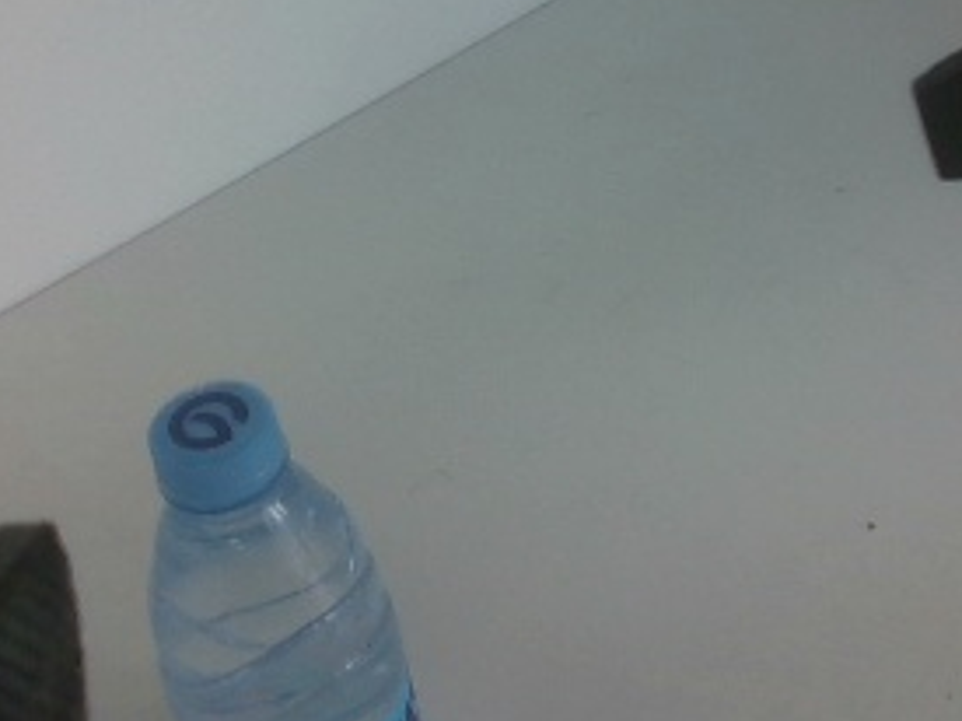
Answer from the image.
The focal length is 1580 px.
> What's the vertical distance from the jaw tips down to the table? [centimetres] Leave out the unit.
33.4
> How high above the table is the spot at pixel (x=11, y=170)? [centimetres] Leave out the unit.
7.1
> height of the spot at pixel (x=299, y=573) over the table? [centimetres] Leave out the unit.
12.8
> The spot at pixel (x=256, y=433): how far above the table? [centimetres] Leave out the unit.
16.5
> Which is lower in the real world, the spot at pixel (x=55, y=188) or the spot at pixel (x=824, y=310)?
spot at pixel (x=824, y=310)
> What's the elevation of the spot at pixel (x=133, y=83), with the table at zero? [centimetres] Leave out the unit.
8.1
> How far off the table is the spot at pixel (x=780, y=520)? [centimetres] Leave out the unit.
0.0
